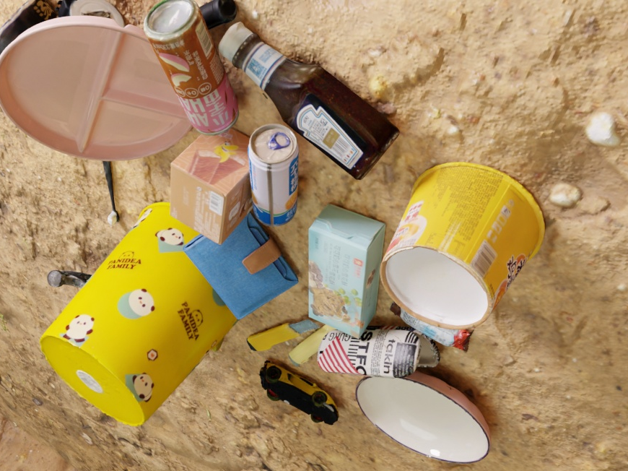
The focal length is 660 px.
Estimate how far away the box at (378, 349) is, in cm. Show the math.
Edge pixels: (317, 352), (439, 352)
Real size ≈ 16.1 cm
Size in the image = 439 - 317 = 122 px
Distance = focal length × real size / size in the image = 660 × 16.1 / 122 = 87.1 cm
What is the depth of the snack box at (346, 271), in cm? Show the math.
Edge pixels: (349, 210), (335, 329)
Real size ≈ 14.6 cm
Size in the image = √((349 - 335)² + (329 - 210)²) = 120 px
Distance = focal length × real size / size in the image = 660 × 14.6 / 120 = 80.3 cm
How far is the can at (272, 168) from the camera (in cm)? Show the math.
Edge pixels: (272, 124), (272, 226)
Real size ≈ 11.3 cm
Size in the image = 226 - 124 = 102 px
Distance = focal length × real size / size in the image = 660 × 11.3 / 102 = 73.1 cm
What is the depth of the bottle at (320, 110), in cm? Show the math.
Edge pixels: (225, 33), (381, 156)
Real size ≈ 19.7 cm
Size in the image = √((381 - 225)² + (156 - 33)²) = 199 px
Distance = focal length × real size / size in the image = 660 × 19.7 / 199 = 65.3 cm
